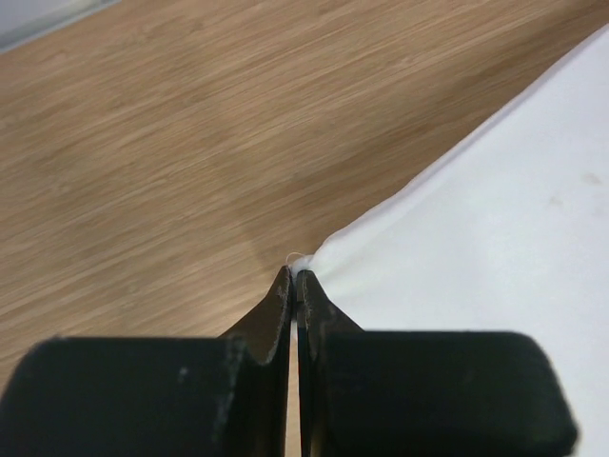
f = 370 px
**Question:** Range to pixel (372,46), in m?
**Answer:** Close to 0.242 metres.

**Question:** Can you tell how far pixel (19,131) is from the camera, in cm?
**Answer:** Its depth is about 23.5 centimetres.

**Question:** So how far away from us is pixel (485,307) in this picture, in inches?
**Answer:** Roughly 10.6 inches from the viewpoint.

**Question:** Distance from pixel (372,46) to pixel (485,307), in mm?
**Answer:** I get 197 millimetres.

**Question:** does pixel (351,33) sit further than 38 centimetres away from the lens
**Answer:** no

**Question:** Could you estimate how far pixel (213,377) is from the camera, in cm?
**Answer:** Estimated at 3.2 centimetres.

